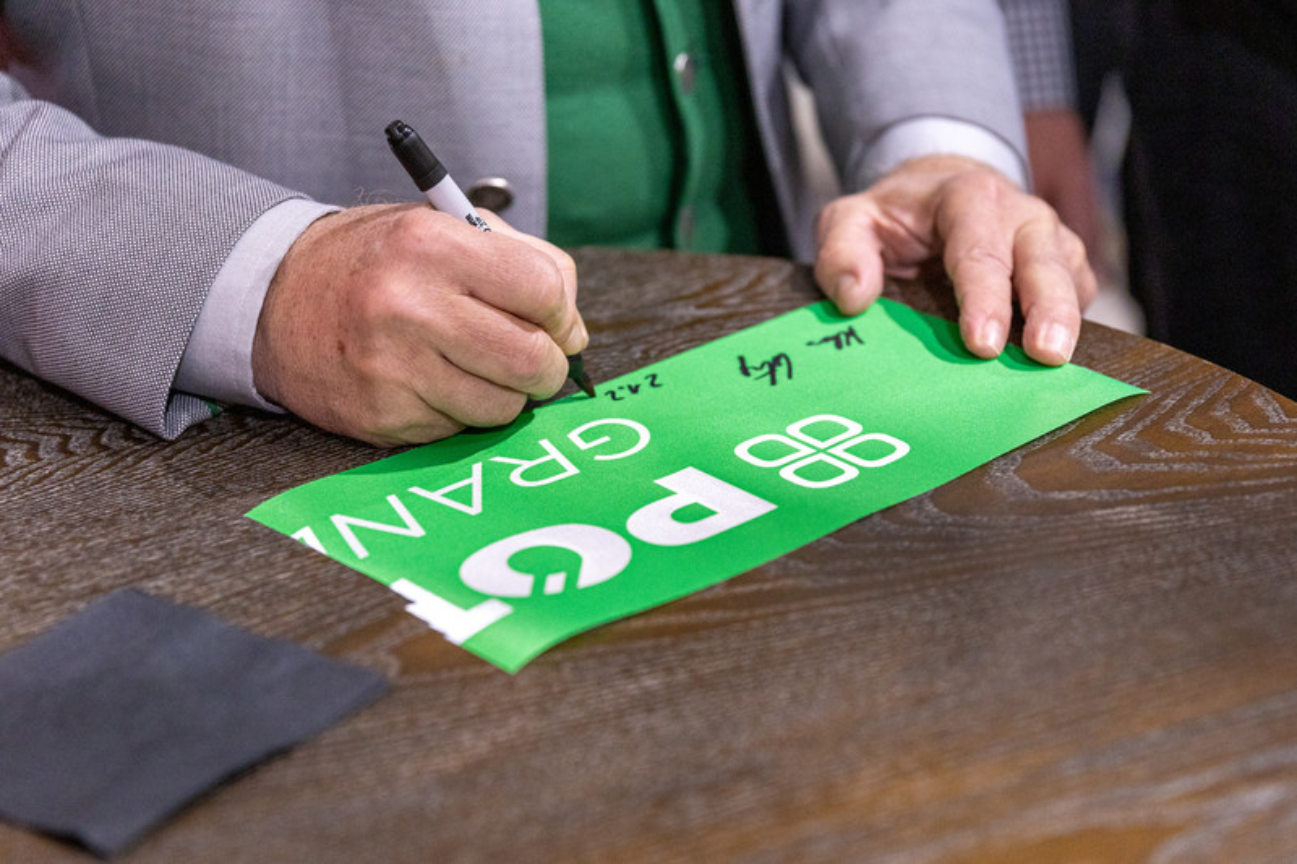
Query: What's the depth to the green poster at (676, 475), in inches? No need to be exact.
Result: 23 in
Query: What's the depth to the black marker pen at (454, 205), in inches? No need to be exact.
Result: 25 in
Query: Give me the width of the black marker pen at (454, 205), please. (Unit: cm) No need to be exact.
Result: 1 cm
